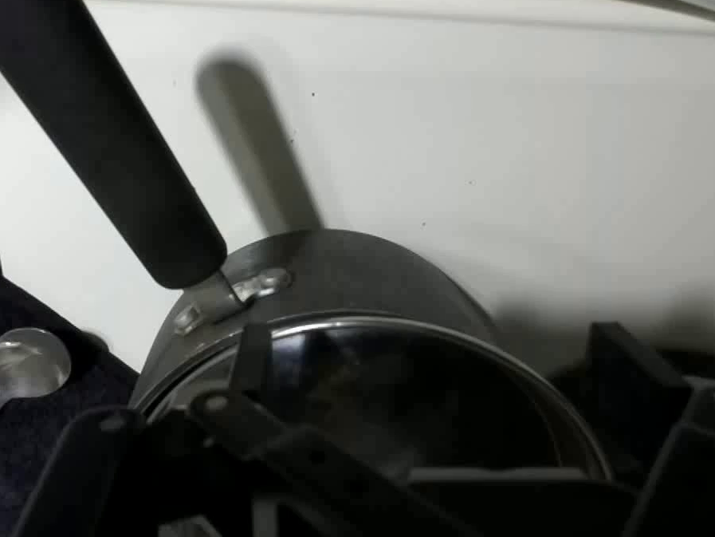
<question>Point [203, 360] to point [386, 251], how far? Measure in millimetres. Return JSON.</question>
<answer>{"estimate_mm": 115}</answer>
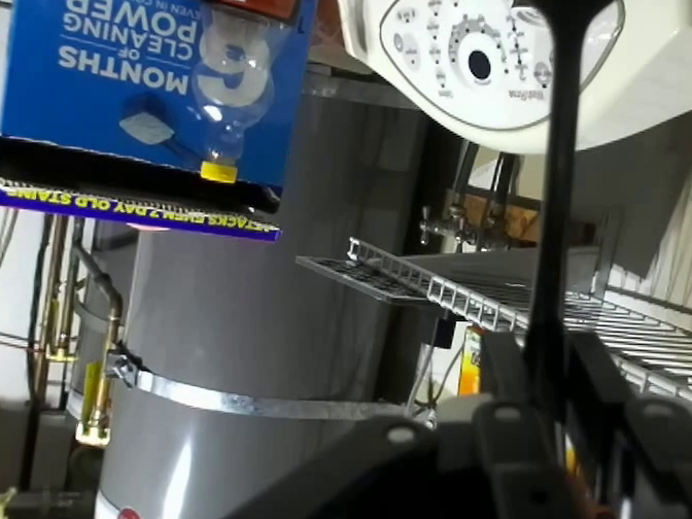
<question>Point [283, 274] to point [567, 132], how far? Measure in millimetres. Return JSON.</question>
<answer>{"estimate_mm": 1135}</answer>
